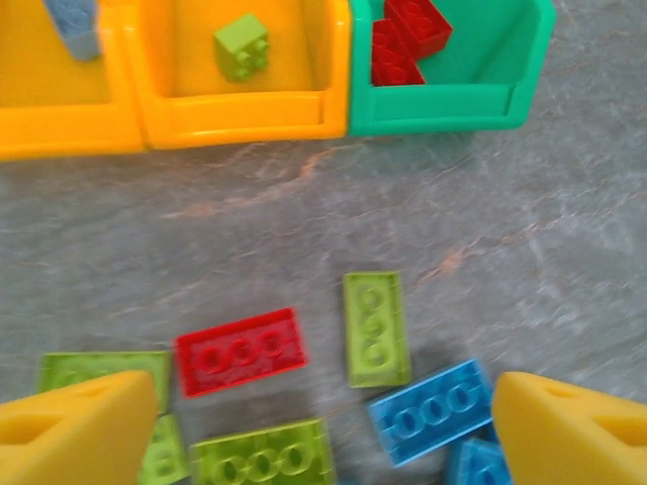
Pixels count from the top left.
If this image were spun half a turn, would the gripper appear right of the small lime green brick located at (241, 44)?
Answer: no
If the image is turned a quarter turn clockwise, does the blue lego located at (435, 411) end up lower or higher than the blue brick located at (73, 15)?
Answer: lower
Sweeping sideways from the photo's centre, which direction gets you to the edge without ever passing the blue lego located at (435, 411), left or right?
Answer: left
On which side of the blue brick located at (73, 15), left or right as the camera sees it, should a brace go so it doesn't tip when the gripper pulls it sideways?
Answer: right
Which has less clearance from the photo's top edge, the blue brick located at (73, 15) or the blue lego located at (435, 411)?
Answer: the blue brick
